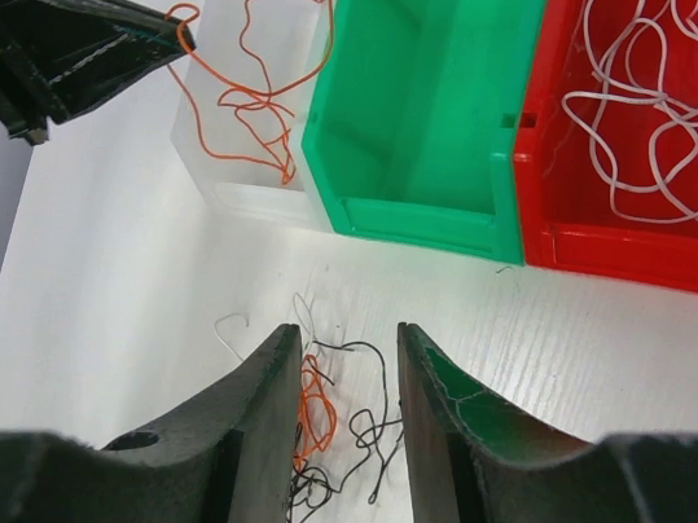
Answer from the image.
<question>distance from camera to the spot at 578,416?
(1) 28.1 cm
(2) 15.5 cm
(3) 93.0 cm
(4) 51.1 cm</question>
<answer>(1)</answer>
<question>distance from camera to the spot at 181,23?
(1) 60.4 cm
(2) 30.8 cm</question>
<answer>(2)</answer>
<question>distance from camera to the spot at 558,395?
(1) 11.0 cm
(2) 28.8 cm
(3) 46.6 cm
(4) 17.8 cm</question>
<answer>(2)</answer>
